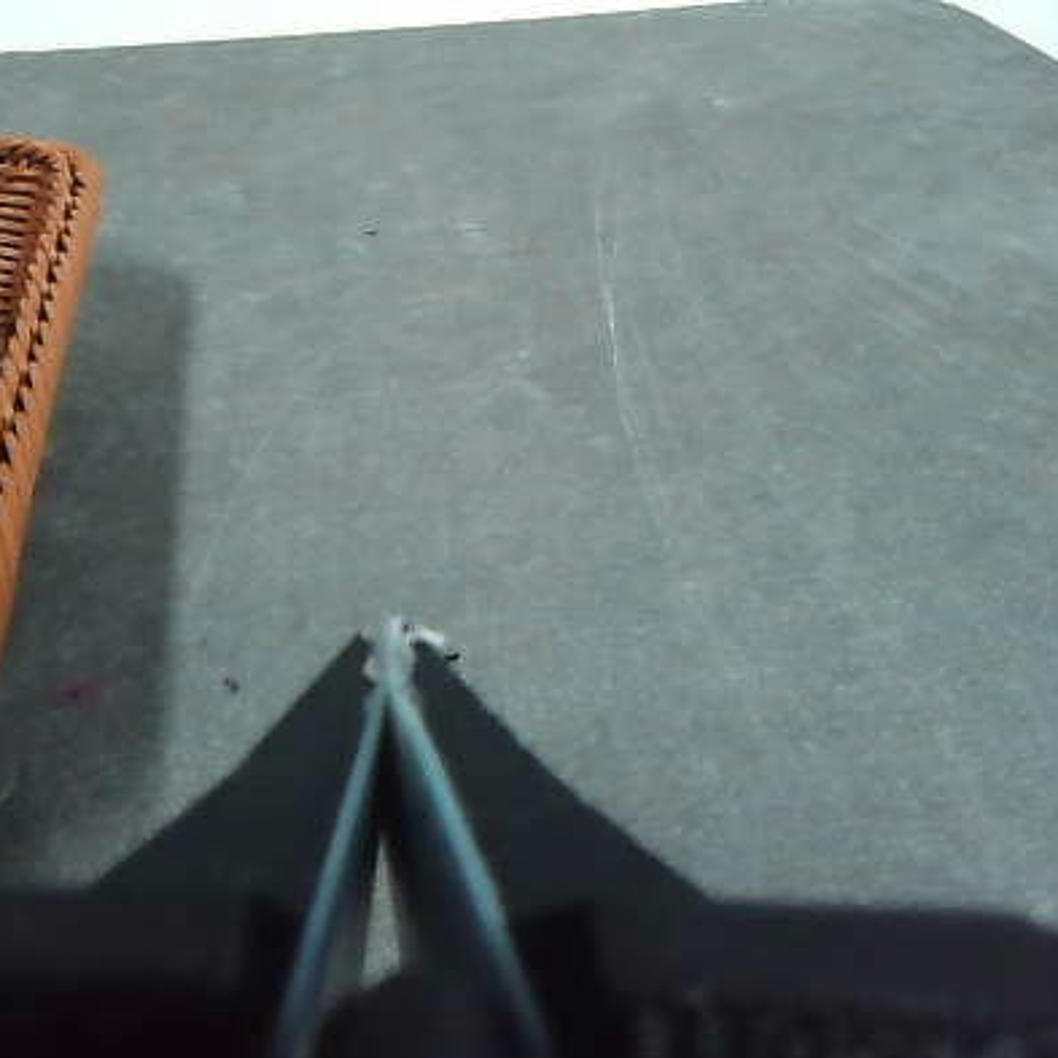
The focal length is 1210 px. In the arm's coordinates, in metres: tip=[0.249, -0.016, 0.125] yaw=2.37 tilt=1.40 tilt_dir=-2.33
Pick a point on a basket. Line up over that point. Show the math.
Basket: pixel (17, 485)
Spot straight below the gripper: below the image
Gap right in the image ~ -0.081 m
Gap up in the image ~ 0.107 m
Image right, in the arm's axes = (cos(yaw), sin(yaw)) = (cos(2.37), sin(2.37)) = (-0.717, 0.697)
Image up, in the arm's axes = (-sin(yaw), cos(yaw)) = (-0.697, -0.717)
Move = gap right * image right + gap up * image up = -0.081 * (-0.717, 0.697) + 0.107 * (-0.697, -0.717) = (-0.017, -0.133) m
Target = tip + move = (0.249, -0.016) + (-0.017, -0.133) = (0.232, -0.149) m
Length of the move = sqrt((-0.017)**2 + (-0.133)**2) = 0.134 m
Lined up already (within 0.02 m)? 0.134 >= 0.02, so no
